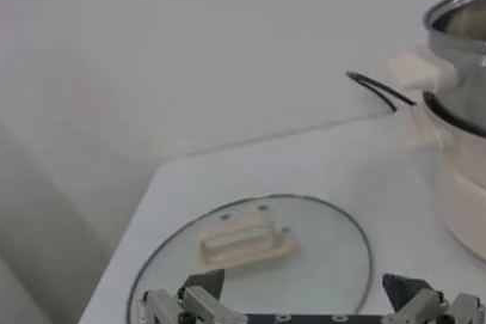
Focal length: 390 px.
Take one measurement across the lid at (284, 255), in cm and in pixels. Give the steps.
Physical size ≈ 28.1 cm
Edge pixels: (147, 260), (370, 252)
Apparent size = √((370 - 147)² + (260 - 252)²) = 223 px
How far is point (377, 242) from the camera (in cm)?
45.2
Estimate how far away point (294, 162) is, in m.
0.645
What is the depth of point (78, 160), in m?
0.745
